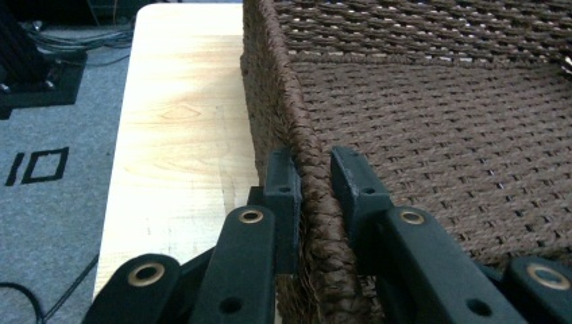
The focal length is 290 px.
Is the surface at (172,38) at less than 60 centimetres from the camera? Answer yes or no.

Yes.

quick q: the surface at (333,209) farther from cam than the surface at (140,141)? Answer yes or no.

No.

The surface at (223,186) vs the surface at (161,34): is the first one farther from the camera? Answer yes or no.

No.

What distance is there between the surface at (201,193) and the surface at (140,141)? Roughly is fine. Spell it out.

Seven centimetres.

For this image, determine the depth of the surface at (502,114). Roughly is fine. Spell it out.

Twenty-eight centimetres.

Is the surface at (201,193) more than 45 centimetres from where the picture was taken? Answer yes or no.

No.

Say how far the surface at (502,114) is from the surface at (161,34). Roughly is fine. Spell it out.

Thirty-six centimetres.

